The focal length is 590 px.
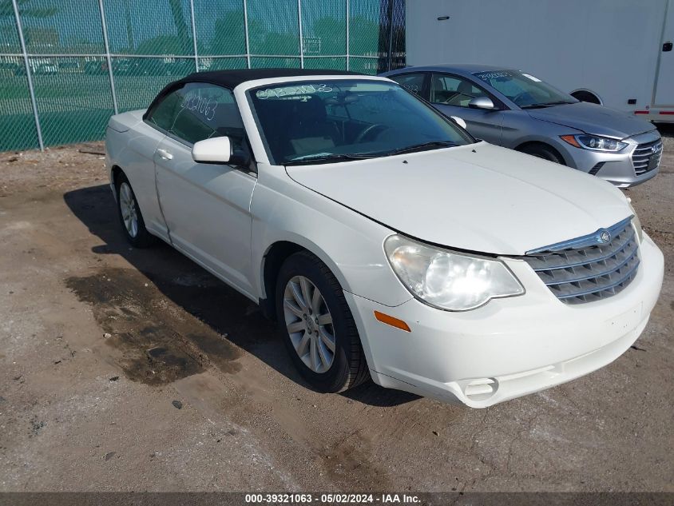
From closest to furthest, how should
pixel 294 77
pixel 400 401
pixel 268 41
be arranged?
pixel 400 401 < pixel 294 77 < pixel 268 41

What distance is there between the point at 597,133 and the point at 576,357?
14.7 feet

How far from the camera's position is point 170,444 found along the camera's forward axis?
287cm

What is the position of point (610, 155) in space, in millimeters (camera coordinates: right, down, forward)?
(2941, -1048, 6373)

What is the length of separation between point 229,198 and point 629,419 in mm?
2539

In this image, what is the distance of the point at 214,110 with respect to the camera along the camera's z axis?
4.21 m

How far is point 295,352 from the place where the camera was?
133 inches

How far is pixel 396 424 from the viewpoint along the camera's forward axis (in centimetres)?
304

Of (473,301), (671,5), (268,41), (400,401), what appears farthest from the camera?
(268,41)

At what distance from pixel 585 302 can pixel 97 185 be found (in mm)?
7183

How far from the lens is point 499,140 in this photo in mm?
7025

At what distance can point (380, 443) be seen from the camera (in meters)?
2.89

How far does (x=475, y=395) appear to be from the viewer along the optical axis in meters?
2.63

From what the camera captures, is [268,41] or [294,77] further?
[268,41]

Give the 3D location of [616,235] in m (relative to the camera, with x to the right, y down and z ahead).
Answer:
(1.43, -0.09, 3.02)

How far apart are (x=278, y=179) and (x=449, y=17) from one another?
10.8 meters

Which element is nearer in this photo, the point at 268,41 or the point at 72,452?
the point at 72,452

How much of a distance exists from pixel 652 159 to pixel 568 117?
1061 millimetres

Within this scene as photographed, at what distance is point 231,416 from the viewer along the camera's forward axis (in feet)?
10.1

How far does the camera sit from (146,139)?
4.84m

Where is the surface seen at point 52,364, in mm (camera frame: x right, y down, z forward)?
(-1723, 677, 3585)

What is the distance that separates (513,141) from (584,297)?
14.8 feet

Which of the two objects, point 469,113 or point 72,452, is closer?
point 72,452
